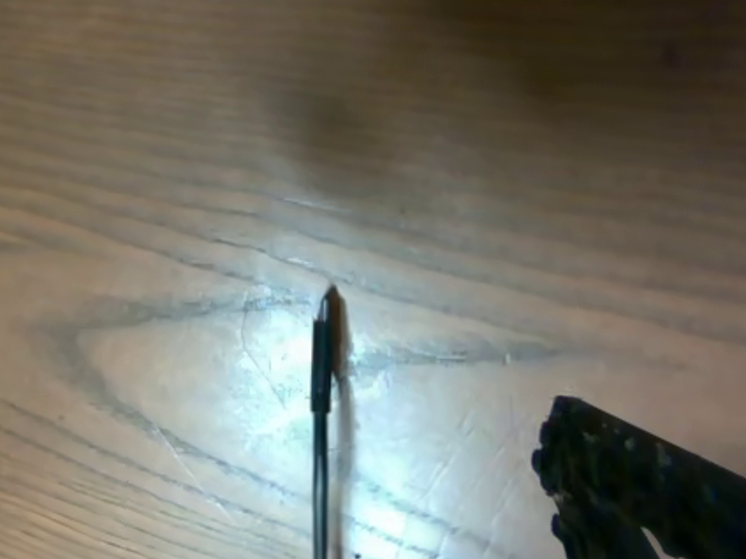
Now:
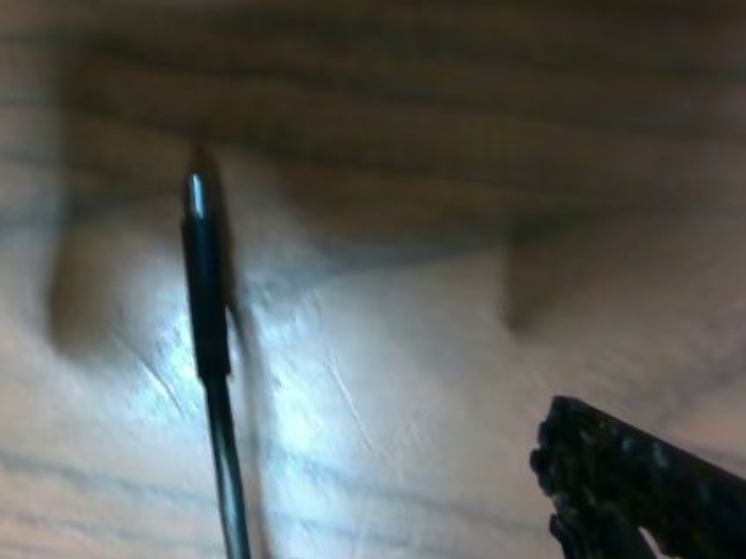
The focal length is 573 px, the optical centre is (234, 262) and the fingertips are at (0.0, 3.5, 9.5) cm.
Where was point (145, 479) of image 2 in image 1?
[268, 475]
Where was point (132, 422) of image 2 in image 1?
[266, 436]
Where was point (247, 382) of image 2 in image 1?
[340, 423]
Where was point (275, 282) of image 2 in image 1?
[364, 364]
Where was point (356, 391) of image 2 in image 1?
[407, 440]
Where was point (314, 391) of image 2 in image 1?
[380, 436]
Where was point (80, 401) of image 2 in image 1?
[237, 417]
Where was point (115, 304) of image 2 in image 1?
[268, 362]
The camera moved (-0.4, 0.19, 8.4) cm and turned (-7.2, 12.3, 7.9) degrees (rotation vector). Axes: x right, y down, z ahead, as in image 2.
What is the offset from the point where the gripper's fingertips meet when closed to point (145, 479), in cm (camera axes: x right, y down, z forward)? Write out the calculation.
Same point in image 1: (268, 475)
Lens distortion: small
Without the rotation = (268, 475) rotated by (7.2, -12.3, -7.9) degrees = (169, 399)
Disparity in y = 399 − 479 = -80 px
Pixels from centre = 399 − 262 = 137 px
Depth = (focal length × move down − pixels from centre × move ahead) / disparity = (573 × 0.19 − 137 × 8.4) / (-80) = (108.87 − 1150.8) / (-80) = -1041.93 / (-80) = 13.0 cm
Right of the camera = (x − centre x) × depth / focal length = (145 − 234) × 13.0 / 573 = -2.0 cm
Down from the camera = (y − centre y) × depth / focal length = (479 − 262) × 13.0 / 573 = 4.9 cm
From the fingertips = (right, down, depth) − fingertips = (-2.0, 4.9, 13.0) − (0.0, 3.5, 9.5) = (-2.0, 1.4, 3.5) cm
If I closed now, would that point be between the fingertips? no
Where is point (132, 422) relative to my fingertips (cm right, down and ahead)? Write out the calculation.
Same point in image 1: (266, 436)
Lens distortion: small
Without the rotation = (266, 436) rotated by (7.2, -12.3, -7.9) degrees = (162, 363)
Disparity in y = 363 − 422 = -59 px
Pixels from centre = 363 − 262 = 101 px
Depth = (focal length × move down − pixels from centre × move ahead) / disparity = (573 × 0.19 − 101 × 8.4) / (-59) = (108.87 − 848.4) / (-59) = -739.53 / (-59) = 12.5 cm
Right of the camera = (x − centre x) × depth / focal length = (132 − 234) × 12.5 / 573 = -2.2 cm
Down from the camera = (y − centre y) × depth / focal length = (422 − 262) × 12.5 / 573 = 3.5 cm
From the fingertips = (right, down, depth) − fingertips = (-2.2, 3.5, 12.5) − (0.0, 3.5, 9.5) = (-2.2, 0.0, 3.0) cm
If I closed now, would that point be between the fingertips? no
